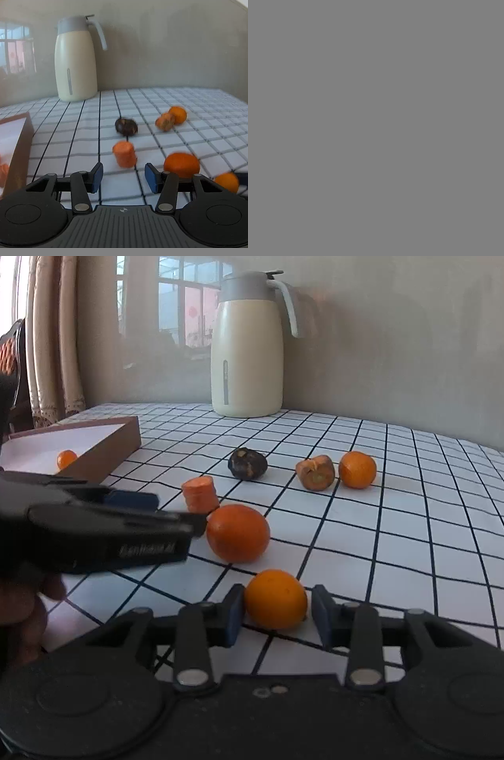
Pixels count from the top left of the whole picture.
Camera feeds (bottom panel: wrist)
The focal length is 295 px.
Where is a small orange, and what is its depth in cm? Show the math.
Position in the image: (275, 598)
Edges: (276, 569), (276, 630)
Size in pixels = 630 - 569 = 61 px
Physical size: about 2.9 cm
Distance from the camera = focal length * physical size / size in pixels = 295 * 2.9 / 61 = 14.0 cm
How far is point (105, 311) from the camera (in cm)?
54.5
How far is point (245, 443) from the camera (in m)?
0.39
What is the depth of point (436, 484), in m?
0.31
